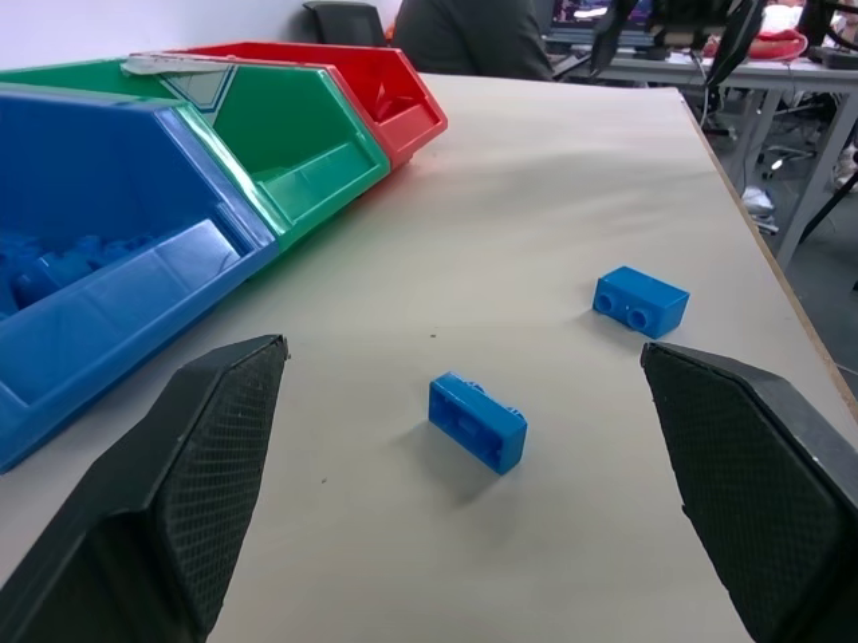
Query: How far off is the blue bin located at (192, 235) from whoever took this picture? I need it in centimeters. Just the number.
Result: 18.6
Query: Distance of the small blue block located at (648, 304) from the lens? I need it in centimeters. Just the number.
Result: 21.2
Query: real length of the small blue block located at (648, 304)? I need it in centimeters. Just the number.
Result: 3.8
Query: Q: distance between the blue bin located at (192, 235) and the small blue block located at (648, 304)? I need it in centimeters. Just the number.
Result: 17.6
